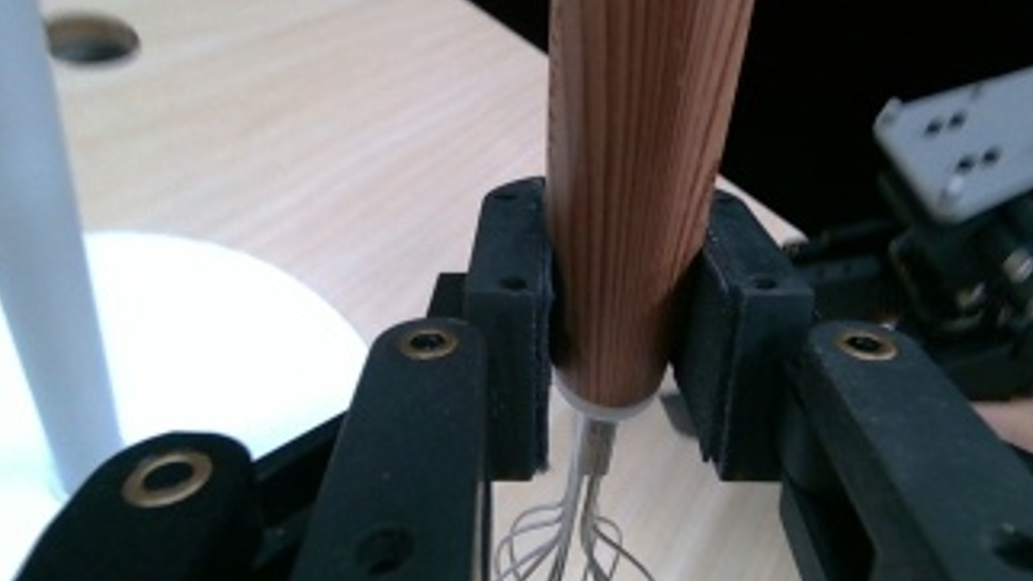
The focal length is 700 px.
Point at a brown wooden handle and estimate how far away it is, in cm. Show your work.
Pixel: (656, 97)
Edge pixels: (551, 124), (727, 135)
Apparent size = sqrt((727 - 551)**2 + (135 - 124)**2) = 176 px
Actual size ~ 2.1 cm
Distance from the camera = focal length * actual size / apparent size = 700 * 2.1 / 176 = 8.4 cm
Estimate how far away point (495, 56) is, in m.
0.507
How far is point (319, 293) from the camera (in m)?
0.323
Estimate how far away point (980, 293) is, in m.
0.225
